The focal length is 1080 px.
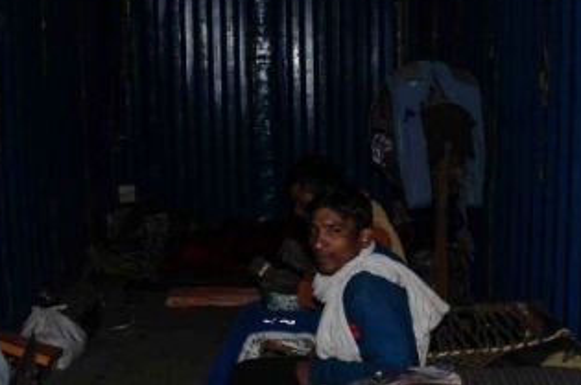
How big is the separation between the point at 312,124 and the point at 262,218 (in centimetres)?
113

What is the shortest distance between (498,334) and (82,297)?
141 inches

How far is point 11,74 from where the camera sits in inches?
299

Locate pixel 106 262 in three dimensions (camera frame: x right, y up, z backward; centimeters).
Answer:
(-167, -64, -982)

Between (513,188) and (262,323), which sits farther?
(513,188)

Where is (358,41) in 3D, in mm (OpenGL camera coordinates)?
(707, 1557, -11156)

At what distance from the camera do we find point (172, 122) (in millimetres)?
11382

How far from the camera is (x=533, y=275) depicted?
6153 mm

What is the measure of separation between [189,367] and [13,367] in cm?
113

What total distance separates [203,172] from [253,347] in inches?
247

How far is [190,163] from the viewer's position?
11405mm

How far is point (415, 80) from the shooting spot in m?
7.46

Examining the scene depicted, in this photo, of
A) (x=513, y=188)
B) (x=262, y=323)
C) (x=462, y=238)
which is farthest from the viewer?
(x=462, y=238)

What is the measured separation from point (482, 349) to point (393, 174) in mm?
2946

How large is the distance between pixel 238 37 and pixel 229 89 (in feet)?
1.77

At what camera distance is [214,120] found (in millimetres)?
11340

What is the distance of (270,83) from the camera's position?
1125 centimetres

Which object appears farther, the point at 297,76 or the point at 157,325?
the point at 297,76

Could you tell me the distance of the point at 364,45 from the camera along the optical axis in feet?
36.6

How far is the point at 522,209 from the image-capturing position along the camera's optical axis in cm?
642

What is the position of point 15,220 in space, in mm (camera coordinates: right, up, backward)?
(-1916, -196, -7617)

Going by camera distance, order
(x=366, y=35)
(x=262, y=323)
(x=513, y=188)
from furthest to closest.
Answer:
1. (x=366, y=35)
2. (x=513, y=188)
3. (x=262, y=323)
